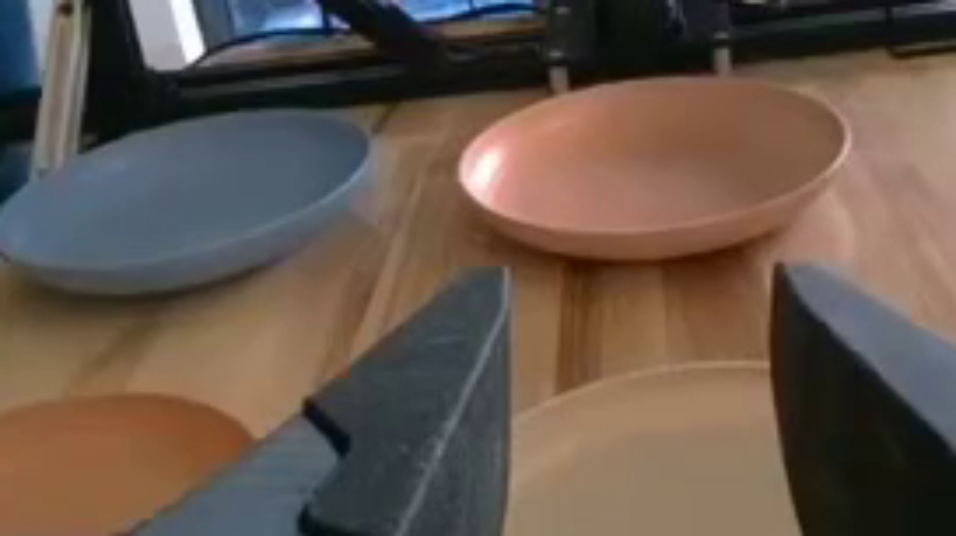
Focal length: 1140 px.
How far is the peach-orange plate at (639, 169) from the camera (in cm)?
55.8
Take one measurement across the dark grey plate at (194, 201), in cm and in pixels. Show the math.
Physical size ~ 19.1 cm
Edges: (0, 252), (370, 159)
Size in pixels = sqrt((370 - 0)**2 + (252 - 159)**2) = 382 px
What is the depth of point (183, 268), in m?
0.529
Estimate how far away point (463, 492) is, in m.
0.074
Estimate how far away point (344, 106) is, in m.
0.788
